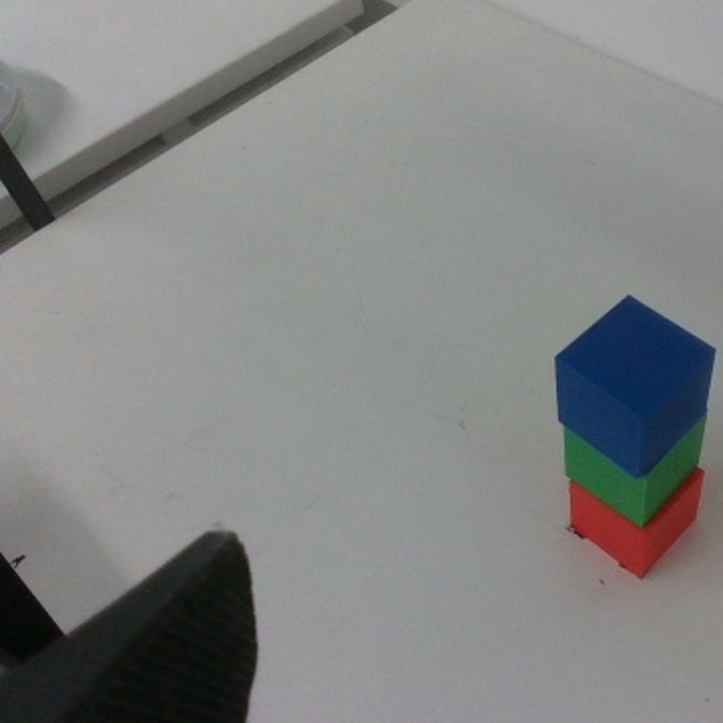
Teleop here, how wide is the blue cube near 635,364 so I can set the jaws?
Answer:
0.067 meters.
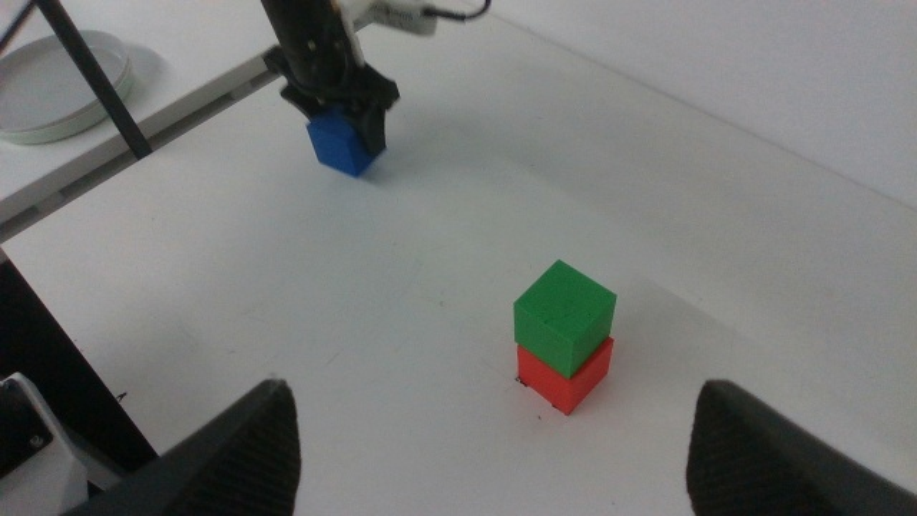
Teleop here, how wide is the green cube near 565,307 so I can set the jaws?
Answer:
0.064 meters.
